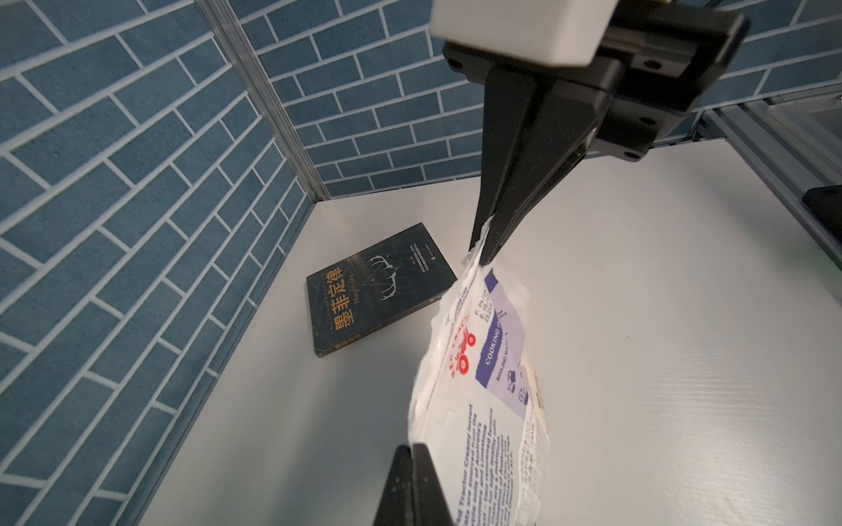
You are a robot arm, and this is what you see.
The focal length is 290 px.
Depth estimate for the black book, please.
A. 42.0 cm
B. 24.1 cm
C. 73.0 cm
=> A
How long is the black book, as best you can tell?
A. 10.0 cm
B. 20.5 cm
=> B
